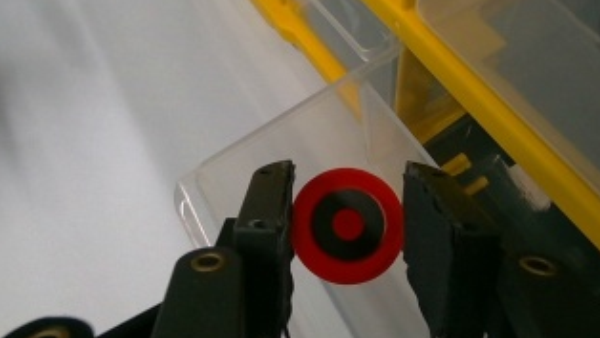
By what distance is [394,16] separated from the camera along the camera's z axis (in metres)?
0.135

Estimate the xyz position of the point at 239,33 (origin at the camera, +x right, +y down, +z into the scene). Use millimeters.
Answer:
(-43, -98, 298)

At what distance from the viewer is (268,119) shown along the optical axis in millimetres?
266

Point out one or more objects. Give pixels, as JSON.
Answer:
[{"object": "black ring", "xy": [346, 224]}]

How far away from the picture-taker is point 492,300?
72mm

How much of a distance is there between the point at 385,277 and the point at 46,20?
1.090ft

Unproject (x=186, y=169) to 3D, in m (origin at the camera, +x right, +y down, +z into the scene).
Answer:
(-0.071, 0.000, 0.262)

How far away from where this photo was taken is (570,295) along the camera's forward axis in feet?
0.199

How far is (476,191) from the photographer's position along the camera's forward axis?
207 millimetres

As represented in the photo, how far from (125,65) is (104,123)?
4.8 centimetres

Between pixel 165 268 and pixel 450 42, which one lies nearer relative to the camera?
pixel 450 42

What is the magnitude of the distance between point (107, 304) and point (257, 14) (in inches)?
8.49

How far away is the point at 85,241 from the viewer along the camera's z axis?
0.256 m

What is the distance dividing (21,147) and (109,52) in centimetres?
9.2

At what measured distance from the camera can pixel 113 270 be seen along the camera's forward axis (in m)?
0.245

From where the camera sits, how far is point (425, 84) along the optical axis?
17.6 centimetres

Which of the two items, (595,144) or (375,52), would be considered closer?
(595,144)
